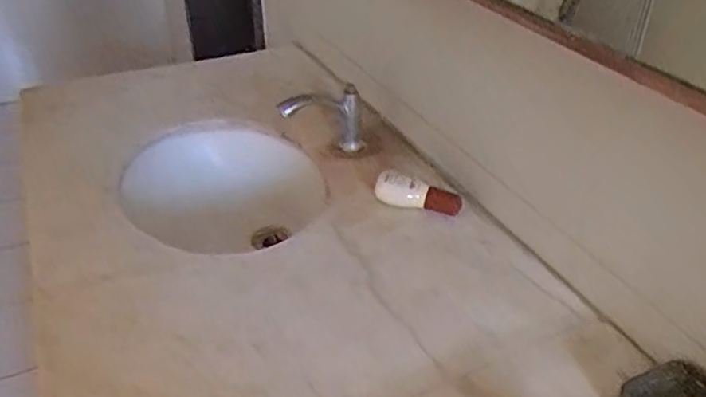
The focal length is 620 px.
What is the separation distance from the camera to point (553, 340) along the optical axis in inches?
26.51

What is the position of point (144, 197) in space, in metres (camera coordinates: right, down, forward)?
(-0.379, -0.002, 1.121)

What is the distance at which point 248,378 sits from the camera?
64.3 centimetres

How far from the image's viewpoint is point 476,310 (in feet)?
2.332

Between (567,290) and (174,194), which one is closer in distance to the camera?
(567,290)

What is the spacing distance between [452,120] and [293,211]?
1.104ft

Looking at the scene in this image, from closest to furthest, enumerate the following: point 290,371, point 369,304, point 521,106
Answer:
point 290,371 < point 369,304 < point 521,106

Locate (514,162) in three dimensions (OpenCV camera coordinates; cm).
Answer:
(29.2, -6.6, 111.5)

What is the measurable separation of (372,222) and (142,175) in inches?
18.65

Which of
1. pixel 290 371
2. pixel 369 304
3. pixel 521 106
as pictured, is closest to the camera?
pixel 290 371

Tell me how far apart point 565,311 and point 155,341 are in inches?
18.26

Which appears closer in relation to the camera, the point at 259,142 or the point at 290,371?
the point at 290,371

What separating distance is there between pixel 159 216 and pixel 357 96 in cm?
42.0

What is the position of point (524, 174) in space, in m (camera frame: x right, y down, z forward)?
(0.313, -0.043, 1.126)

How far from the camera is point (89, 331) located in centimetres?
71.2

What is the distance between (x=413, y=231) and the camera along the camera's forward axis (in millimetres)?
840

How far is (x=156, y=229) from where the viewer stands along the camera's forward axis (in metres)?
1.101

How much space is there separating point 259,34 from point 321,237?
4.748 feet

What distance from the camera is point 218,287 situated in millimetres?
738

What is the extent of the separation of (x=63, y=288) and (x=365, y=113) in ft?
1.829

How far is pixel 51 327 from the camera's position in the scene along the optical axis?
71.7cm

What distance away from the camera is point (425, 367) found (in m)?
0.656

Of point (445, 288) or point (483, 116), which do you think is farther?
point (483, 116)
